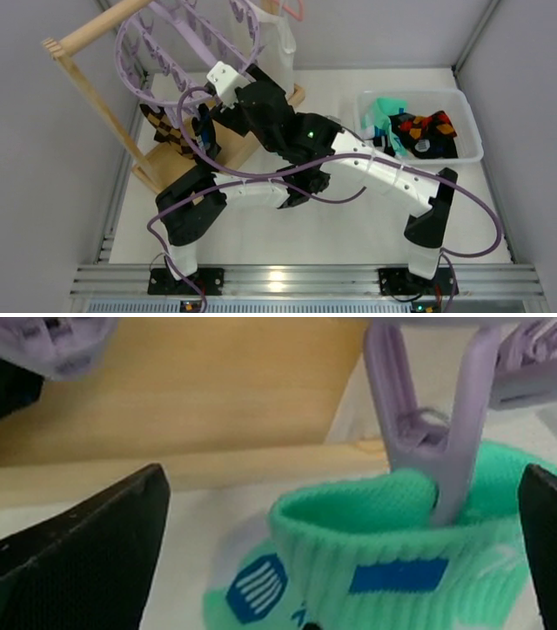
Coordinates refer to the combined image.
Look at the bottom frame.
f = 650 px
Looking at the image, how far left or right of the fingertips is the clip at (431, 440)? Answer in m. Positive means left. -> -0.023
